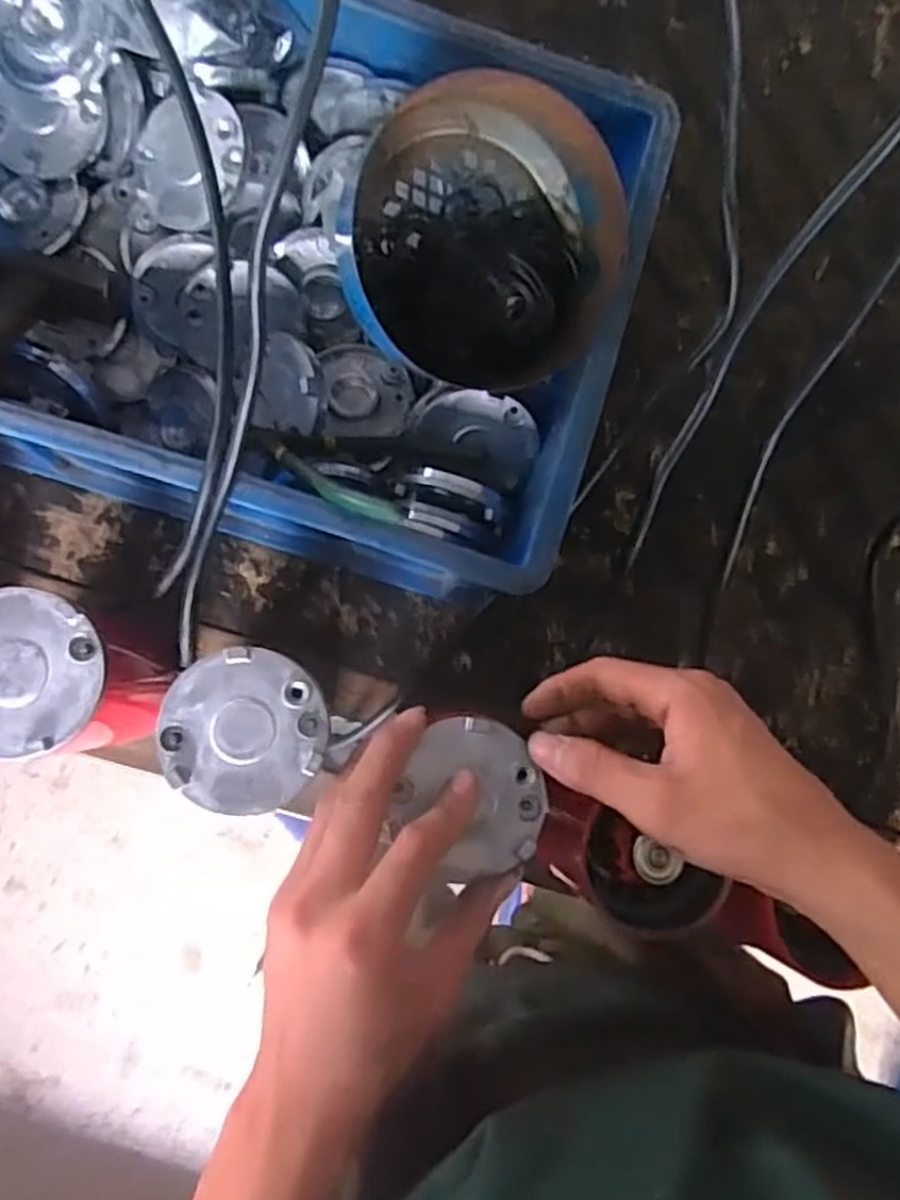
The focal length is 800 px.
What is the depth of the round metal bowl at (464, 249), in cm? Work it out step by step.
Opposite edges: (487, 68), (487, 392)
True span ≈ 17.1 cm
Span in pixels = 392 - 68 = 324 px
Depth = focal length * true span / span in pixels = 800 * 17.1 / 324 = 42.2 cm
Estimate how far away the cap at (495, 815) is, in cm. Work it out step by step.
Opposite edges: (465, 715), (465, 885)
True span ≈ 7.9 cm
Span in pixels = 885 - 715 = 170 px
Depth = focal length * true span / span in pixels = 800 * 7.9 / 170 = 37.2 cm
